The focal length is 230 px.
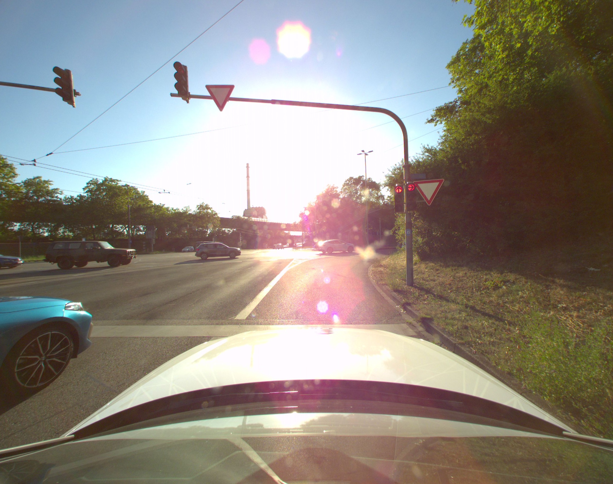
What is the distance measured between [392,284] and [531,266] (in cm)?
324

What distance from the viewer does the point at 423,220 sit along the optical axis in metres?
9.69

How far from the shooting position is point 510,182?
22.7 ft

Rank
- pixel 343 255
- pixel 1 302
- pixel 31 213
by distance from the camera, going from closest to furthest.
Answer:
1. pixel 1 302
2. pixel 343 255
3. pixel 31 213

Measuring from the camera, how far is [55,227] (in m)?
54.4

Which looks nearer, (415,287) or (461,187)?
(415,287)

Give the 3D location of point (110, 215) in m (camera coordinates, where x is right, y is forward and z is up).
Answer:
(-47.19, 53.97, 5.82)

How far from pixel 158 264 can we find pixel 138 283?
10284 mm

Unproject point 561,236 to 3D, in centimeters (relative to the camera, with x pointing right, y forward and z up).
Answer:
(672, 614, 10)

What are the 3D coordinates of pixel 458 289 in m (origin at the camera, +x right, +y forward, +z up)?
(3.86, 6.01, -1.26)

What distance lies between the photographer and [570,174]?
21.0 ft

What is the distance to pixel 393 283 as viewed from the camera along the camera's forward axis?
6.59 meters

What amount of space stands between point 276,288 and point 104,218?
215ft

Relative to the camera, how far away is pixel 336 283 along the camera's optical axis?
8.28 metres

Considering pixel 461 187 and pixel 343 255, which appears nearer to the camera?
pixel 461 187

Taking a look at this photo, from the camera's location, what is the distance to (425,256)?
35.9 ft

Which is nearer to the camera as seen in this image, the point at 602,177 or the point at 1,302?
the point at 1,302

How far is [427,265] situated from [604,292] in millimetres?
5556

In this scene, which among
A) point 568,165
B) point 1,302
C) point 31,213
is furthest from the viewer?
point 31,213

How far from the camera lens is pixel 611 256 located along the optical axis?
14.7ft

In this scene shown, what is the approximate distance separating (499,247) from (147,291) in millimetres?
10788

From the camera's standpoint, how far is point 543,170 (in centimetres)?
652

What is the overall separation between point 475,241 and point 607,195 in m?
3.02
